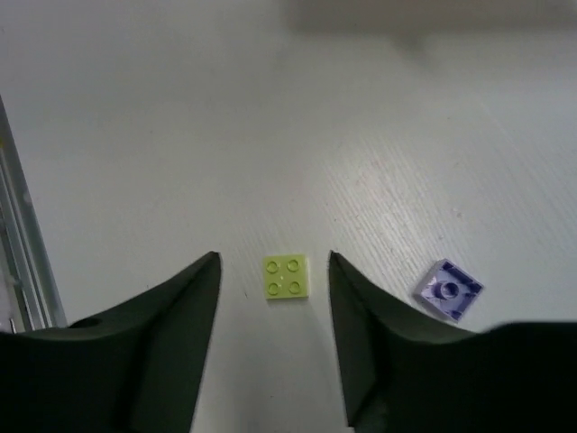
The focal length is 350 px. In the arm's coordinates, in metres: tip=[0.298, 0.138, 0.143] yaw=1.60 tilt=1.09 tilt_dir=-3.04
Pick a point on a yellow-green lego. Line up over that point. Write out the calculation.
Yellow-green lego: at (285, 271)
Going straight down, the gripper lands at: (302, 275)
Offset right in the picture ≈ -0.013 m
Offset up in the picture ≈ 0.003 m
Picture right, in the arm's axes = (cos(yaw), sin(yaw)) = (cos(1.60), sin(1.60)) = (-0.029, 1.000)
Picture up, in the arm's axes = (-sin(yaw), cos(yaw)) = (-1.000, -0.029)
Move = offset right × picture right + offset up × picture up = -0.013 × (-0.029, 1.000) + 0.003 × (-1.000, -0.029) = (-0.003, -0.013) m
New position = tip + move = (0.298, 0.138) + (-0.003, -0.013) = (0.295, 0.125) m
Distance to move = √((-0.003)² + (-0.013)²) = 0.013 m
Lined up to begin with (within 0.02 m)? 0.013 < 0.02, so yes
